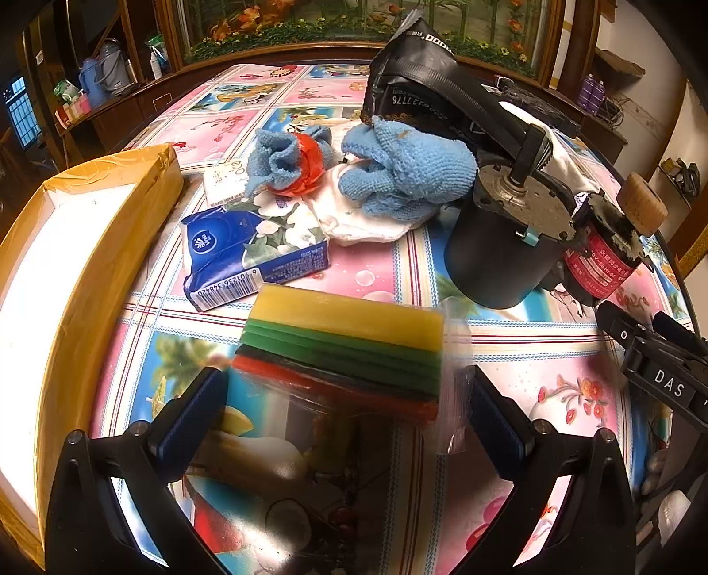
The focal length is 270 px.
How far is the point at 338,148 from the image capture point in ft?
0.549

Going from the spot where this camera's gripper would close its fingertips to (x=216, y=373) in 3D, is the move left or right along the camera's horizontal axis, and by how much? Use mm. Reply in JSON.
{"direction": "left", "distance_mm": 51}

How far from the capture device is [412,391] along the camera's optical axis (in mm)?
90

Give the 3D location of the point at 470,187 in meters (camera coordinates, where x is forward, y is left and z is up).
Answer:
(0.102, -0.056, 0.045)

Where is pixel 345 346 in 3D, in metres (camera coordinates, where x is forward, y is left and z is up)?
(0.098, -0.002, -0.020)

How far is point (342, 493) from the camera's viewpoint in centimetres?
8.6

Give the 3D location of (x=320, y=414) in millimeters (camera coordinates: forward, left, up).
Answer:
(104, 8, -51)

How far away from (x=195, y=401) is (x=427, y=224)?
15.6cm

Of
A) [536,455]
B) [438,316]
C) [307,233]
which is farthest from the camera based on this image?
[307,233]

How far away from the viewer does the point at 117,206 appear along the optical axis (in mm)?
173

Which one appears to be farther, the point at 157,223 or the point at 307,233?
the point at 157,223

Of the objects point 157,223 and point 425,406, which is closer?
point 425,406

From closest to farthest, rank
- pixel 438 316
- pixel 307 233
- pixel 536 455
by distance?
pixel 536 455 → pixel 438 316 → pixel 307 233

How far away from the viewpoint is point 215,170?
171mm

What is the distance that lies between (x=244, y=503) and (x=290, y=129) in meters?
0.295

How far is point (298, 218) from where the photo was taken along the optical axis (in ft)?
0.430

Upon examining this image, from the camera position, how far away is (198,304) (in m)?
0.119

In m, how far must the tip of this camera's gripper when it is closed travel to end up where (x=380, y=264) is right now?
0.056

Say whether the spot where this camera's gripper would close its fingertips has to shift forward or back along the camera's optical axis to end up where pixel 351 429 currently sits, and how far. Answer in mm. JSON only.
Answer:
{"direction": "back", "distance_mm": 30}

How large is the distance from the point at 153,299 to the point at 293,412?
10.7 centimetres

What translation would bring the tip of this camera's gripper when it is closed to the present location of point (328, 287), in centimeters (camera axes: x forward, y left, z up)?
(0.8, 0.6, 3.7)

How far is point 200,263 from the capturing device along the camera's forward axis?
118 millimetres

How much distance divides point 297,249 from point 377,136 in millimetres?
61

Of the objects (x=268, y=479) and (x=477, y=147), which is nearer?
(x=268, y=479)

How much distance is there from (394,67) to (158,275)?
17.2 cm

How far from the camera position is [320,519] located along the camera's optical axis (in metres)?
0.080

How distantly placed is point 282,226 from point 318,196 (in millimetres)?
29
